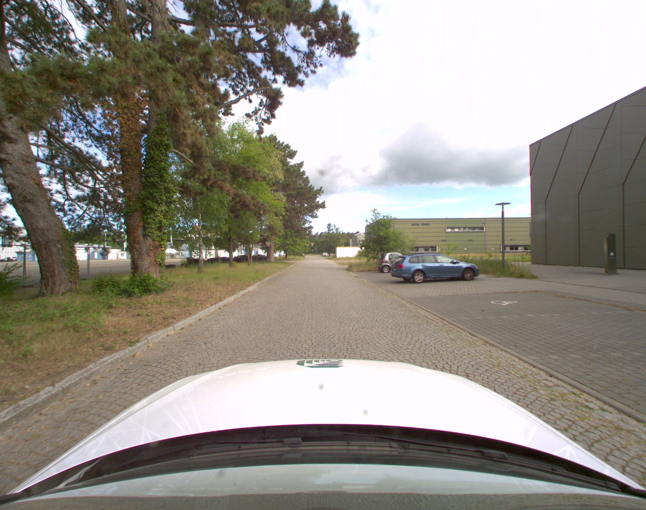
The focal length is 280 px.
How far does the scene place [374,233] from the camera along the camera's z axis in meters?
25.6

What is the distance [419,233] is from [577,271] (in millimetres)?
63101

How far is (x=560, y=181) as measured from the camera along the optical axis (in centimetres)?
2121

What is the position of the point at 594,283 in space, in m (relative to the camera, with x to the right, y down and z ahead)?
(10.86, 1.13, 11.65)

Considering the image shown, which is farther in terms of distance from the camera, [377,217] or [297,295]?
[377,217]

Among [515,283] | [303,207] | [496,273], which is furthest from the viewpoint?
[303,207]

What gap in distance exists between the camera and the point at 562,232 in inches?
835

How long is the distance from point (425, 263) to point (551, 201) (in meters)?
15.1

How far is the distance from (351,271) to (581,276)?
14.4 m

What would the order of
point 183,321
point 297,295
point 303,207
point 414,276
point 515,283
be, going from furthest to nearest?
point 303,207 → point 414,276 → point 515,283 → point 297,295 → point 183,321

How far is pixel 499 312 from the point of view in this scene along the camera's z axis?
294 inches

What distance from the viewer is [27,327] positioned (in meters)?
4.48

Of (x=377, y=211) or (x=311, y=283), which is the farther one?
(x=377, y=211)

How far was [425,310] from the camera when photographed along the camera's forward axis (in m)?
8.01

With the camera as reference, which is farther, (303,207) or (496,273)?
(303,207)

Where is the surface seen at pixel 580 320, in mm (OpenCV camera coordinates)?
(5621, 1417, 6361)

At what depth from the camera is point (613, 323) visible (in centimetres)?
610

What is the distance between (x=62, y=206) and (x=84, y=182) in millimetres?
1782

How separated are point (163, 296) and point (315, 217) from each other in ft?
108

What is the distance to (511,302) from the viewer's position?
28.2 feet

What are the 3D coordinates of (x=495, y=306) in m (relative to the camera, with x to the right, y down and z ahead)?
(4.89, 1.44, 8.19)

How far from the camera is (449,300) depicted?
9337 mm

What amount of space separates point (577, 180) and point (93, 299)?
89.1 feet
